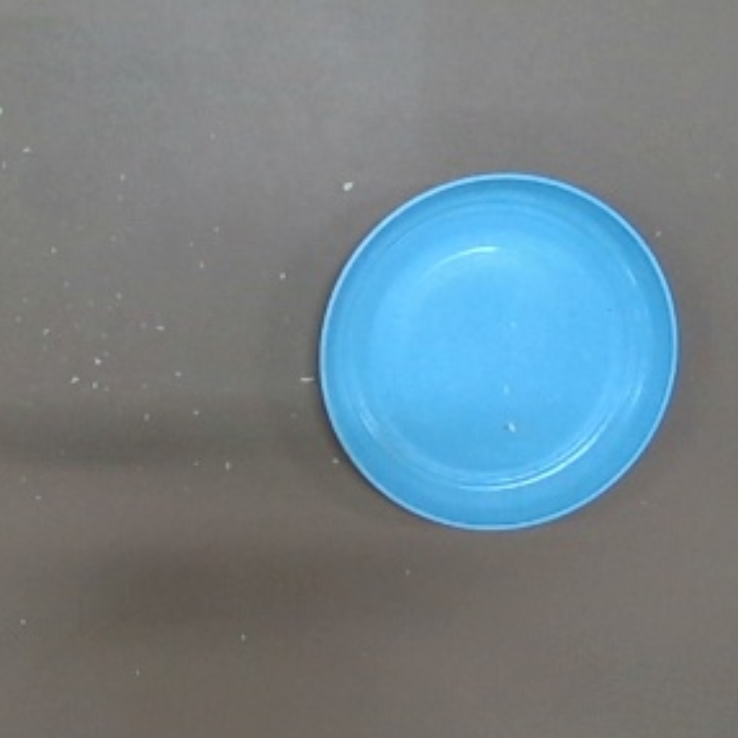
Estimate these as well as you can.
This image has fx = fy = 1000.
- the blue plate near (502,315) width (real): 20 cm
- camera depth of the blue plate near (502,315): 56 cm
